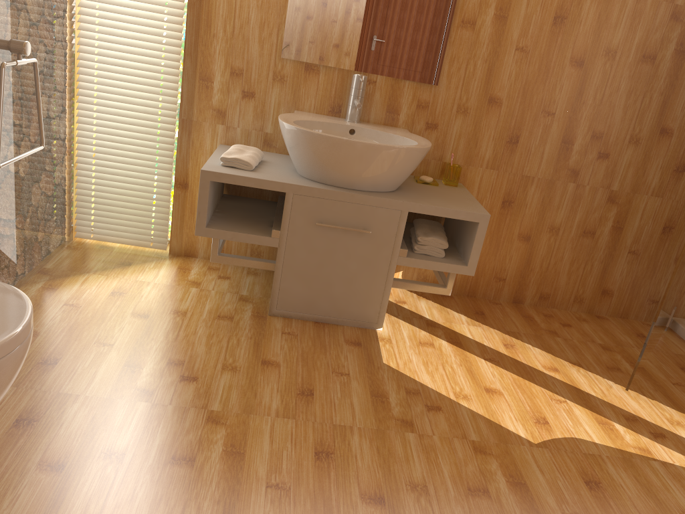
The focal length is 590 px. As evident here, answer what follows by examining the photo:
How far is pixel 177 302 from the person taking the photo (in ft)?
7.96

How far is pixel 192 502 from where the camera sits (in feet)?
4.85

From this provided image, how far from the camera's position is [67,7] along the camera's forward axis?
238 cm

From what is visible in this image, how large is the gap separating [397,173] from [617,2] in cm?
125

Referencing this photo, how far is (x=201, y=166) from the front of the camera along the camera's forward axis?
2.72 metres

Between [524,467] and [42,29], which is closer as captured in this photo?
[524,467]

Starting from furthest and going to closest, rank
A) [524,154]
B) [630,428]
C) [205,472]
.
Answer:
[524,154], [630,428], [205,472]

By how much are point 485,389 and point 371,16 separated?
159 cm

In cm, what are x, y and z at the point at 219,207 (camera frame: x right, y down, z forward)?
(-54, -22, 257)

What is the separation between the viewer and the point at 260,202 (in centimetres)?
274

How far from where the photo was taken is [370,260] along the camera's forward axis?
2.39 m

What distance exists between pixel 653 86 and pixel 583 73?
0.33m

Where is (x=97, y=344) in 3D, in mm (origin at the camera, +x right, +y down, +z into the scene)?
(-846, 301, 2048)

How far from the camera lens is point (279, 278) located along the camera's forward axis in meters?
2.40

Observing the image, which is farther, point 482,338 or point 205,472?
point 482,338

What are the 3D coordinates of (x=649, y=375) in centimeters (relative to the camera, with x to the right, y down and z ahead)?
(132, 51, 255)

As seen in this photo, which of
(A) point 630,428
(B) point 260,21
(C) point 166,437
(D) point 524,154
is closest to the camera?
(C) point 166,437

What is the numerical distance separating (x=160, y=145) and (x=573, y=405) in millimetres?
2048

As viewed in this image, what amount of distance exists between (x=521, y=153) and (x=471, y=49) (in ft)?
1.75

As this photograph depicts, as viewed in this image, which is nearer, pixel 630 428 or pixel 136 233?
pixel 630 428

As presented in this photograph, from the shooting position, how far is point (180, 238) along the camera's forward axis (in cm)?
284

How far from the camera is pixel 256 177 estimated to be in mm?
2261

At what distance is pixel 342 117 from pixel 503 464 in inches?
62.8
